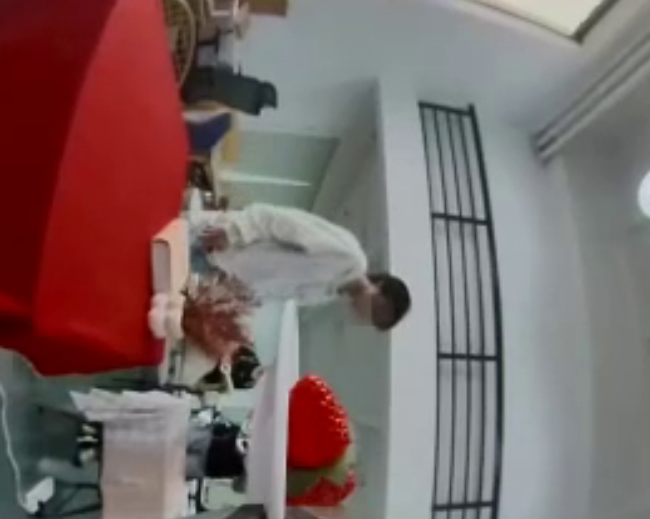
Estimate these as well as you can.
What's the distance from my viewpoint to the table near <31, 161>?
The table near <31, 161> sits about 0.36 m away.
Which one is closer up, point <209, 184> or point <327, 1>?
That's point <327, 1>.
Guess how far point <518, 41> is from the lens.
That's 3.73 m.
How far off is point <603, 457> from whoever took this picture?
Looks like 3.53 m.
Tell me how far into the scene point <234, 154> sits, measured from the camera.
Estimated at 5.41 m.
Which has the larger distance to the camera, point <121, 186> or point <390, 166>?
Point <390, 166> is the farther one.
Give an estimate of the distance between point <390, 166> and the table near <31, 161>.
approx 3.91 m
